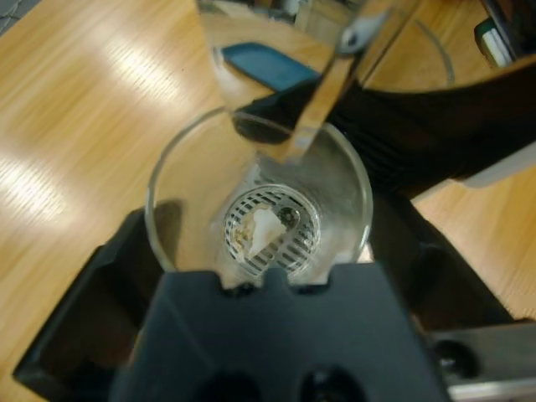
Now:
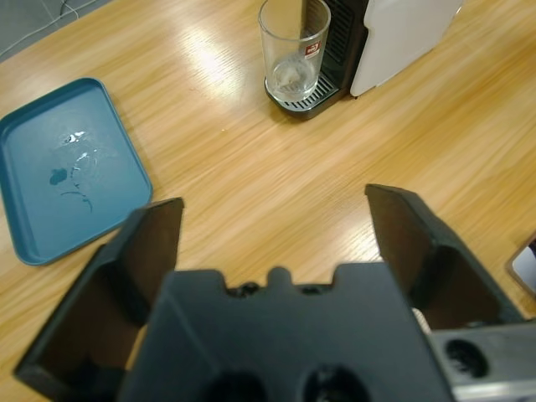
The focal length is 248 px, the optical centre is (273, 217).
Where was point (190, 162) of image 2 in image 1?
out of view
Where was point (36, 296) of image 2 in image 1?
out of view
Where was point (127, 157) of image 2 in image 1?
out of view
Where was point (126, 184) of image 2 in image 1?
out of view
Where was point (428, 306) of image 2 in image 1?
on the gripper
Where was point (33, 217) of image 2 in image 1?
out of view
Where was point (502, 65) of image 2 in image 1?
out of view
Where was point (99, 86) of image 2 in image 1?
out of view
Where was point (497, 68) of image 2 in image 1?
out of view
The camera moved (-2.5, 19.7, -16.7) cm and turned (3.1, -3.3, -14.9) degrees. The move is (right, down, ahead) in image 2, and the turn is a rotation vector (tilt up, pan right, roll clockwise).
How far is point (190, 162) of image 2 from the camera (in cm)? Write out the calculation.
Same point in image 1: out of view, so can't triangulate
Estimated depth ≈ 32.1 cm
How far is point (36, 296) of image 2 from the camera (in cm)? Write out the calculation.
Same point in image 1: out of view, so can't triangulate
Estimated depth ≈ 27.4 cm
